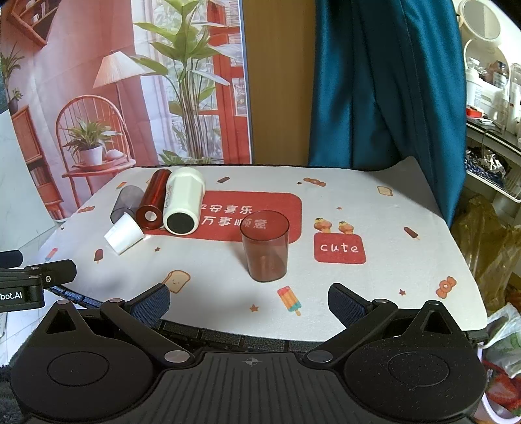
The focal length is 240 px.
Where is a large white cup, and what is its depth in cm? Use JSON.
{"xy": [183, 204], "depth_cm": 43.6}
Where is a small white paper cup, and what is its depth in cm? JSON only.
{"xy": [124, 233], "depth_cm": 42.2}
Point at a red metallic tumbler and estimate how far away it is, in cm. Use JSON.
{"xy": [154, 203], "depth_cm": 47.7}
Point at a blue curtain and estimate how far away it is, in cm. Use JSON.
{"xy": [374, 81], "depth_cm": 41.6}
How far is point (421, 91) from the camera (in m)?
0.324
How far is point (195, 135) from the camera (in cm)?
87.0
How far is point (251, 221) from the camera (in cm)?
35.3
